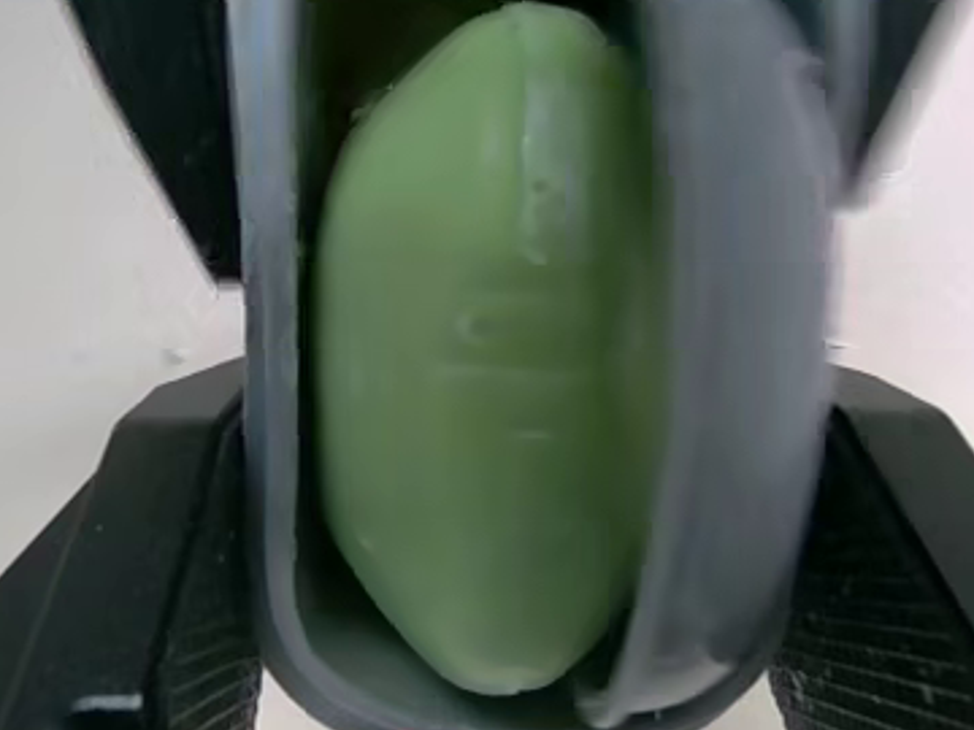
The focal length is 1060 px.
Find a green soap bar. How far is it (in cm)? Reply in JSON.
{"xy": [485, 266], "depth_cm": 6.1}
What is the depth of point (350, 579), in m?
0.075
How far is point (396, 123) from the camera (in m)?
0.066
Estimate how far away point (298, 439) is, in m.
0.071
